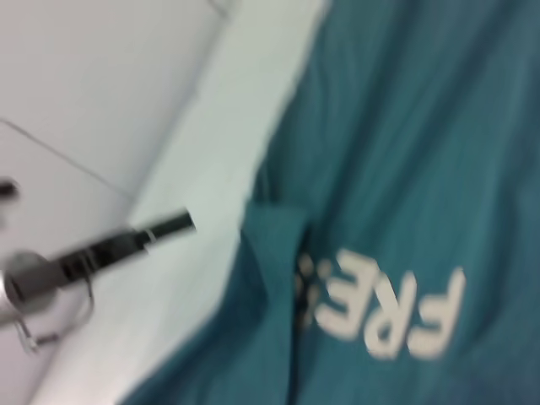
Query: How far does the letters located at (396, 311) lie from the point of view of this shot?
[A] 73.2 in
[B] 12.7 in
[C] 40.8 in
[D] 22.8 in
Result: [B]
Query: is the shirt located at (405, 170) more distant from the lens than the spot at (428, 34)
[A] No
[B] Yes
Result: [A]
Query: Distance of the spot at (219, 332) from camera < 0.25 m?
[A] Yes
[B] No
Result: [B]
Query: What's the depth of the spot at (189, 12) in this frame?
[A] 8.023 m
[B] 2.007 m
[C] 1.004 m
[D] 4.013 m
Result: [C]
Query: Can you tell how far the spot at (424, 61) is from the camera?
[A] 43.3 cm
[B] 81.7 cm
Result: [A]
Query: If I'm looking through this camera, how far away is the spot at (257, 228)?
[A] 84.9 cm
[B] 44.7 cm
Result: [B]
